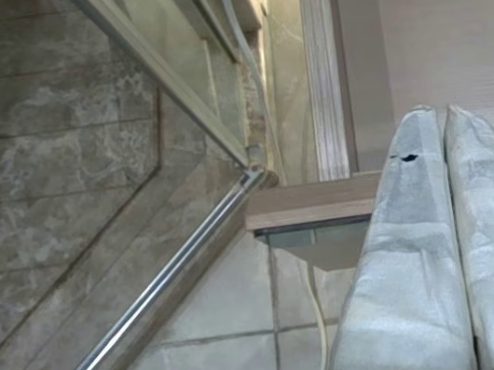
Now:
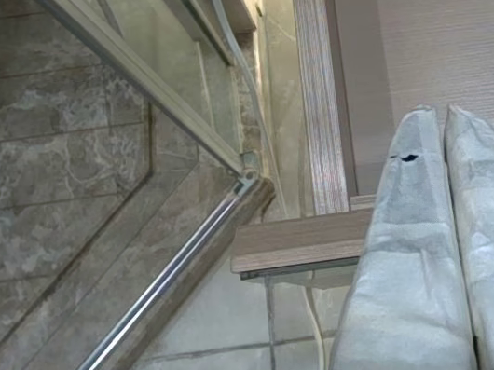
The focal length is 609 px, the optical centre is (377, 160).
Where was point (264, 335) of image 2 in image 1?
[268, 323]
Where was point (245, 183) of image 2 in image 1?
[251, 175]
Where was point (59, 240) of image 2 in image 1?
[70, 231]
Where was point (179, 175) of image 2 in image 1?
[187, 168]
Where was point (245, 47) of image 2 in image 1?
[252, 44]
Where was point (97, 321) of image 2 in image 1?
[108, 307]
